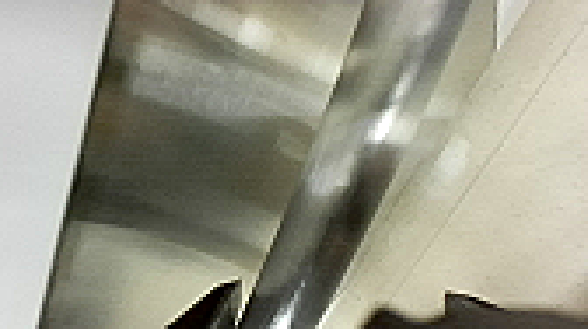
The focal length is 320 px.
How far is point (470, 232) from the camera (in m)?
0.757
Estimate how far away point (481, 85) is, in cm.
74.0
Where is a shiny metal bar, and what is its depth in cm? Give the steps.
Pixel: (407, 29)
Edge pixels: (314, 148), (389, 178)
Apparent size = √((389 - 314)² + (178 - 148)²) = 81 px
Actual size ≈ 3.2 cm
Depth = focal length · actual size / apparent size = 320 · 3.2 / 81 = 12.6 cm
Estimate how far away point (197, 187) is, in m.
0.221
